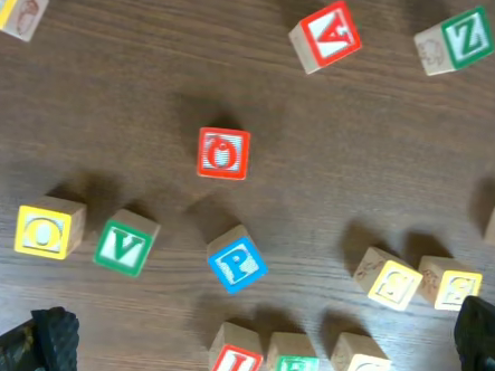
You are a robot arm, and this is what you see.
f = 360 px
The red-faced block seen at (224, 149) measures 3.0 cm across.
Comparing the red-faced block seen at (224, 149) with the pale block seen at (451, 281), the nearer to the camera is the red-faced block.
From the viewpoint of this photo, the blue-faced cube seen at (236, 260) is 23.9 cm away.
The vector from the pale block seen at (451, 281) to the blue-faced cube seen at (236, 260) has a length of 15.7 cm.
